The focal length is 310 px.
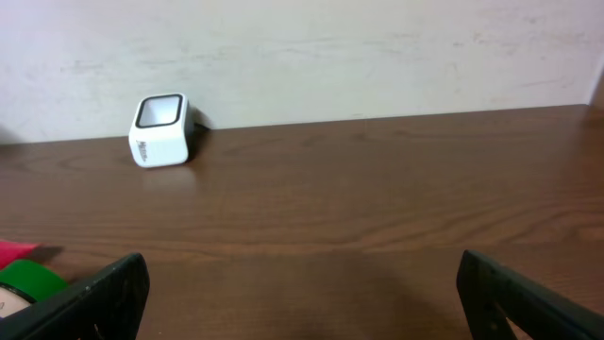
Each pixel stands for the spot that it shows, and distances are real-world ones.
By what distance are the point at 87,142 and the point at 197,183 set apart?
338 mm

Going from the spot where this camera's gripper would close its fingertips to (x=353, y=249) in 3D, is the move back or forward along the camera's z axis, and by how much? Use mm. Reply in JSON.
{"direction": "forward", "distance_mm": 222}

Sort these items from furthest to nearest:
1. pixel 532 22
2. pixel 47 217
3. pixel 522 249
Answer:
1. pixel 532 22
2. pixel 47 217
3. pixel 522 249

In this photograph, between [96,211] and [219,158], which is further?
[219,158]

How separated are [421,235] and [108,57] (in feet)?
1.925

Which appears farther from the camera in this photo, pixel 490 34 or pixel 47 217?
pixel 490 34

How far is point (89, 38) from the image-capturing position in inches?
20.75

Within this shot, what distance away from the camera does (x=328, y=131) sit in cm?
56.2

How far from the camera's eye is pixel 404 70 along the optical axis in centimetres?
54.6

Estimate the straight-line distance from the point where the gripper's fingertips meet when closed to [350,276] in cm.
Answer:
21.0

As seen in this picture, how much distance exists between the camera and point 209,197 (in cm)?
41.7

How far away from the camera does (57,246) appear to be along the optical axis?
359mm

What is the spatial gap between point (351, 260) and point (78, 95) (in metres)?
0.596

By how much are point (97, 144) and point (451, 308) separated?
65.1cm

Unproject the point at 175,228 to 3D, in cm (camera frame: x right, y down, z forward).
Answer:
(-15.0, 7.2, 36.9)

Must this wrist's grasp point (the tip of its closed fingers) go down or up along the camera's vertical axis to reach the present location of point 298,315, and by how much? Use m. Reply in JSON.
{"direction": "down", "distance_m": 0.090}

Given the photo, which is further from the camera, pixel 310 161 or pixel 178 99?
pixel 178 99

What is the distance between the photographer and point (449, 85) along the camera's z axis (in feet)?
1.836

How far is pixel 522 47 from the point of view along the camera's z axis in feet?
1.722

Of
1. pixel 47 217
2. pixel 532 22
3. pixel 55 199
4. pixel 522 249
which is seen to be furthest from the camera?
pixel 532 22

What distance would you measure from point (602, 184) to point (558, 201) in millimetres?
76

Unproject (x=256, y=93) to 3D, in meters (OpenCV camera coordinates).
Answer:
(-0.081, -0.140, 0.574)

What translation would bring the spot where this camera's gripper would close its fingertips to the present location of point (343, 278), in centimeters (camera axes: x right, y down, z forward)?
(4.2, 6.8, 19.3)

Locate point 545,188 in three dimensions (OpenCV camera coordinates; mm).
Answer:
(304, 24, 374)

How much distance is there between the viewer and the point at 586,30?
1.679ft

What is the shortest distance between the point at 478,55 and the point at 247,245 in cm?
50.5

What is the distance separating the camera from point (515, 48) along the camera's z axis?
1.724 feet
